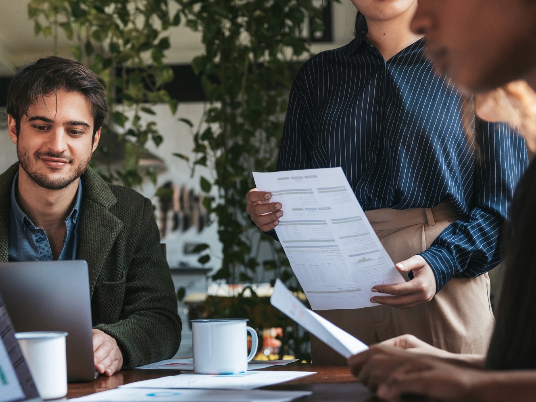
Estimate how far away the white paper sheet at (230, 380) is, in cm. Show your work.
Edge pixels: (123, 387), (313, 372)
Real size ≈ 31.9 cm
Apparent size = √((313 - 123)² + (387 - 372)²) = 191 px
Focal length ≈ 760 px
Distance = focal length × real size / apparent size = 760 × 31.9 / 191 = 126.9 cm
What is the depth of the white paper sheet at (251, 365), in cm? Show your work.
Edge pixels: (147, 364), (286, 364)
Real size ≈ 29.0 cm
Apparent size = 286 - 147 = 139 px
Distance = focal length × real size / apparent size = 760 × 29.0 / 139 = 158.6 cm
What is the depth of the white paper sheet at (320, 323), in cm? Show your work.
Edge pixels: (273, 287), (360, 352)
Real size ≈ 15.8 cm
Apparent size = √((360 - 273)² + (352 - 287)²) = 109 px
Distance = focal length × real size / apparent size = 760 × 15.8 / 109 = 110.2 cm
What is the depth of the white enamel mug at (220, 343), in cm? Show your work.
Edge pixels: (192, 346), (258, 346)
Real size ≈ 11.9 cm
Apparent size = 258 - 192 = 66 px
Distance = focal length × real size / apparent size = 760 × 11.9 / 66 = 137.0 cm
